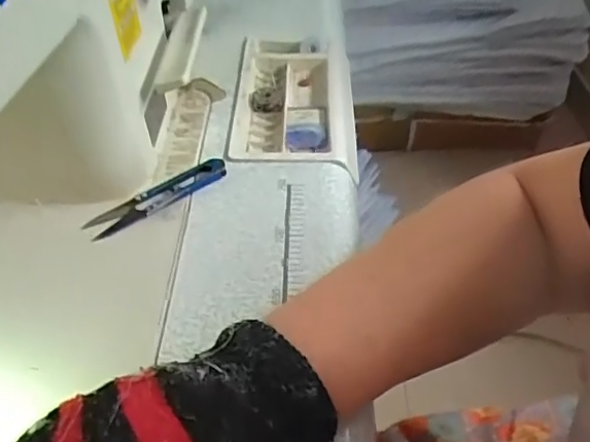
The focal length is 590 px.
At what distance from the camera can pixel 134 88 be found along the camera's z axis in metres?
0.384

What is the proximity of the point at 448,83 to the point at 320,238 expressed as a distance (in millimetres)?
1125

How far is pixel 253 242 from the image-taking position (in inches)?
15.10

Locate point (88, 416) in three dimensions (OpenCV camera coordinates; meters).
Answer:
(-0.082, 0.078, 0.234)

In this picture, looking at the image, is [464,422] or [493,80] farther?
[493,80]

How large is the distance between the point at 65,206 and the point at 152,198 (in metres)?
0.062

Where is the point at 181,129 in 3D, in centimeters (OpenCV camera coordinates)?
(-9.2, -7.4, 47.6)

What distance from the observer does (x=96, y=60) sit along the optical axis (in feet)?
1.117

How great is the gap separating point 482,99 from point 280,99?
40.59 inches

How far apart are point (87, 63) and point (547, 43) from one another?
1.344 metres

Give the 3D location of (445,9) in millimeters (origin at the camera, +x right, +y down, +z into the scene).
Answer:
(334, -470, 1309)

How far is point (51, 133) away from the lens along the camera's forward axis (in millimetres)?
370

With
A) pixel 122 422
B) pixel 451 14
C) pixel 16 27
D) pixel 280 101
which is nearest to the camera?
pixel 122 422

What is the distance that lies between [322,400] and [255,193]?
0.645 ft

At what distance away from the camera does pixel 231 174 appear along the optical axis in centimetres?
43.0

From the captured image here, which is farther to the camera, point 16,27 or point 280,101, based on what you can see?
point 280,101

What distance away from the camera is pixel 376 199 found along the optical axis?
1.275 m

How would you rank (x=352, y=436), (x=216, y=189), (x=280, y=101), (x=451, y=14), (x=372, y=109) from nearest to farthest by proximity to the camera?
(x=352, y=436), (x=216, y=189), (x=280, y=101), (x=451, y=14), (x=372, y=109)

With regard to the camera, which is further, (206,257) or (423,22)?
(423,22)

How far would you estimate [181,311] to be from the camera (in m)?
0.345

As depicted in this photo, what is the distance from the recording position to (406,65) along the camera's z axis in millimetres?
1259

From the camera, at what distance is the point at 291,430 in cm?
24.3

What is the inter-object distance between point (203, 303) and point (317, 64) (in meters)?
0.289
